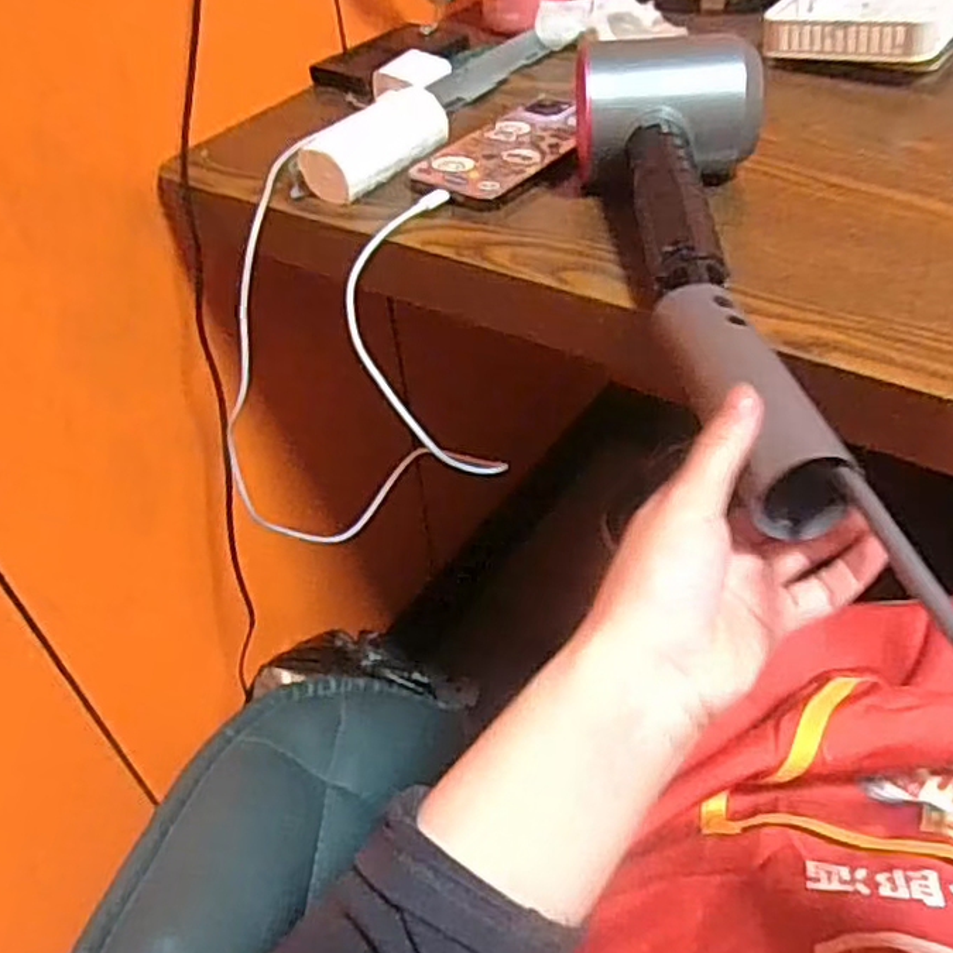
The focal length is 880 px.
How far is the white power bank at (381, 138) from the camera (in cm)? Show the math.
Edge pixels: (305, 185), (441, 105)
Real size parallel to the image plane ~ 9.8 cm
Size in the image = sqrt((441 - 305)**2 + (185 - 105)**2) = 158 px
Distance = focal length * real size / size in the image = 880 * 9.8 / 158 = 54.6 cm
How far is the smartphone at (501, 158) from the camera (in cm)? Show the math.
Edge pixels: (421, 188), (573, 104)
Real size parallel to the image plane ~ 10.9 cm
Size in the image = sqrt((573 - 421)**2 + (188 - 104)**2) = 174 px
Distance = focal length * real size / size in the image = 880 * 10.9 / 174 = 55.1 cm
